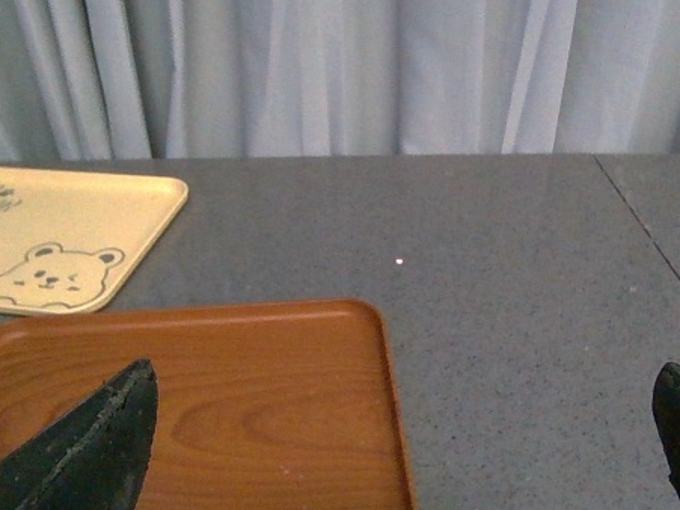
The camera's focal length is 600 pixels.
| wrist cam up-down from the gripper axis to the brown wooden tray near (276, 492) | down by 22.7 centimeters |
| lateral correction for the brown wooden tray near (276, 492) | left |
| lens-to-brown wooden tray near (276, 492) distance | 34.5 centimeters |
